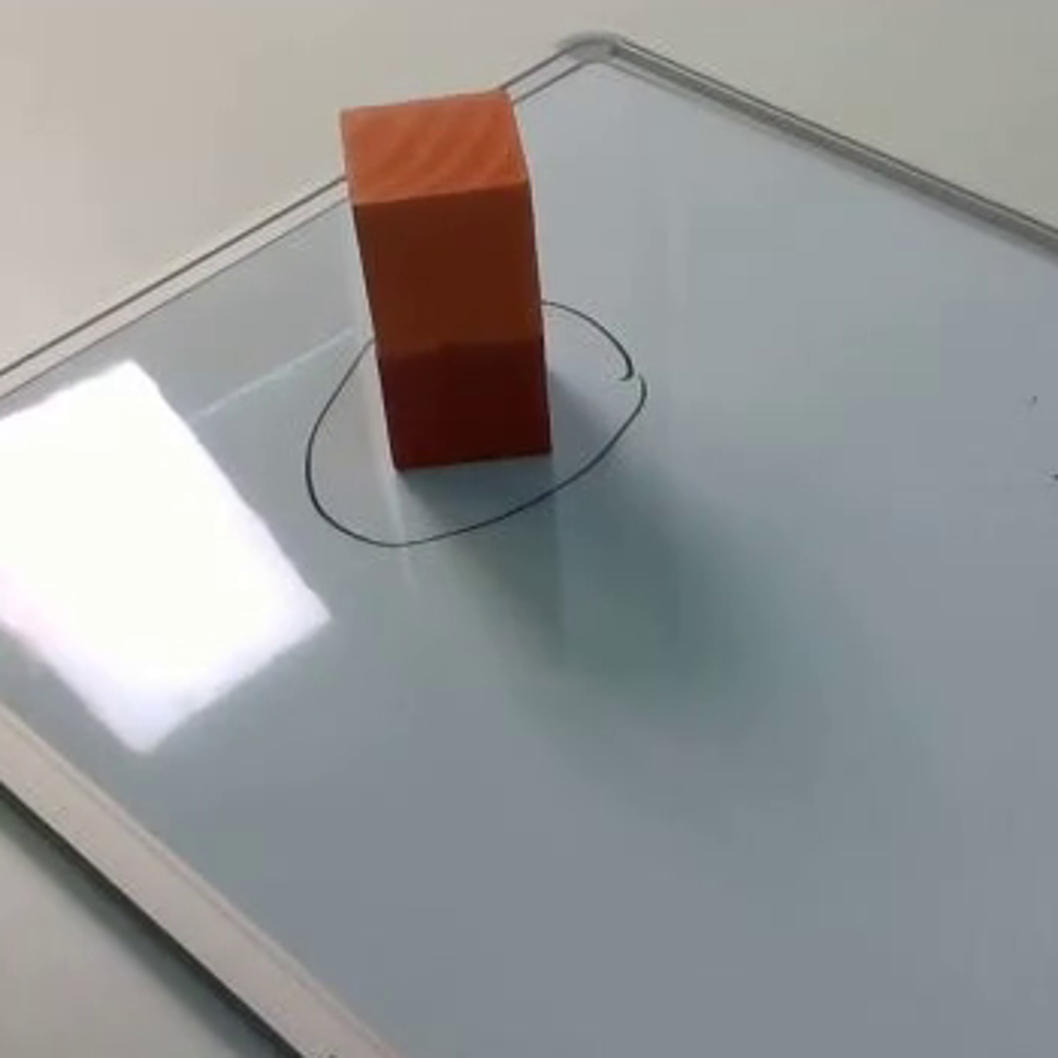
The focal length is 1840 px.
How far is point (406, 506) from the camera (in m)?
0.562
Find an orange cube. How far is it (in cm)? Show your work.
Position in the image: (442, 219)
Opposite edges: (427, 102), (476, 461)
Size in the image = √((476 − 427)² + (461 − 102)²) = 362 px
True size ≈ 10.6 cm
Distance = focal length × true size ÷ size in the image = 1840 × 10.6 ÷ 362 = 53.9 cm
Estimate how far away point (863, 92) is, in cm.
72.5
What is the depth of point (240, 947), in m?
0.450
